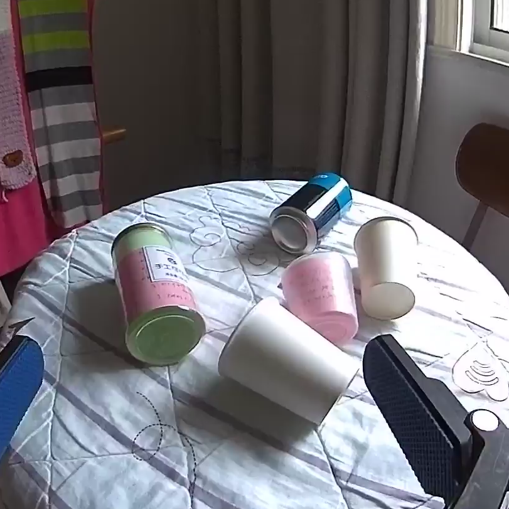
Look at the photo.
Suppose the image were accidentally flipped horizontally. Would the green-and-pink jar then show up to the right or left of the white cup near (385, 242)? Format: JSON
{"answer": "right"}
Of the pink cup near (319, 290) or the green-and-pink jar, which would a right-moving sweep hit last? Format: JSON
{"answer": "the pink cup"}
